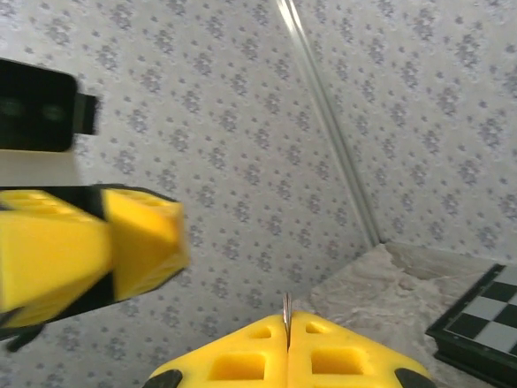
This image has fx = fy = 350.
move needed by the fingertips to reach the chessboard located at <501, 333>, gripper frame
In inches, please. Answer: 10 inches to the right, then 10 inches down, then 9 inches forward
